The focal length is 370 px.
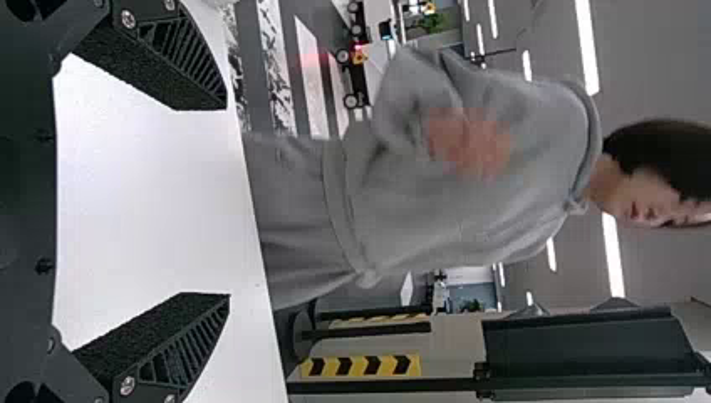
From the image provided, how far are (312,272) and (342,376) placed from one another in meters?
1.873

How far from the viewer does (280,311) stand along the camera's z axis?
226.3cm

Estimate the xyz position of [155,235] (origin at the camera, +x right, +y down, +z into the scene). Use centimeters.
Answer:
(-24.9, 4.4, 43.8)

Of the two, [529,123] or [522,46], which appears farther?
[522,46]

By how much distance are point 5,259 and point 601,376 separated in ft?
5.543

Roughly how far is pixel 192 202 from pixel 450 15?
44.378ft

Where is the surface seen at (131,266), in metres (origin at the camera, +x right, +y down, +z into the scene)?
(-0.253, 0.073, 0.399)

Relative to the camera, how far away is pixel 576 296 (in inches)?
196.86

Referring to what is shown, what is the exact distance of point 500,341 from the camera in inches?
59.26

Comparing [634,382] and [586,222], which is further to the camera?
[586,222]

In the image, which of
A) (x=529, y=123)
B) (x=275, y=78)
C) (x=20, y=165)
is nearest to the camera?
(x=20, y=165)

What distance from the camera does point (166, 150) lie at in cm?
47.6

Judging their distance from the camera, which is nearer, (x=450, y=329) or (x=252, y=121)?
(x=252, y=121)

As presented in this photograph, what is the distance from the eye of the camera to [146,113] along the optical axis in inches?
17.75

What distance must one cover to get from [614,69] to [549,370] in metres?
2.983

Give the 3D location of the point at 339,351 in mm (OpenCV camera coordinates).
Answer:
(-150, 1054, 2522)

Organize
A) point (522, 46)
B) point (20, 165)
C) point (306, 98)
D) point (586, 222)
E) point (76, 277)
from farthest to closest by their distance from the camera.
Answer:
point (522, 46), point (586, 222), point (306, 98), point (76, 277), point (20, 165)

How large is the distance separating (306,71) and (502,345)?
2740mm

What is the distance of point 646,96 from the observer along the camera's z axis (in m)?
2.800

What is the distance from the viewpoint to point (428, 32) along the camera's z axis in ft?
40.574

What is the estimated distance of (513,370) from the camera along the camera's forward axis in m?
1.450

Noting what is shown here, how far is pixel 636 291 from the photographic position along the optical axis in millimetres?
3294

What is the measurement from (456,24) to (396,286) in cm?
969.5
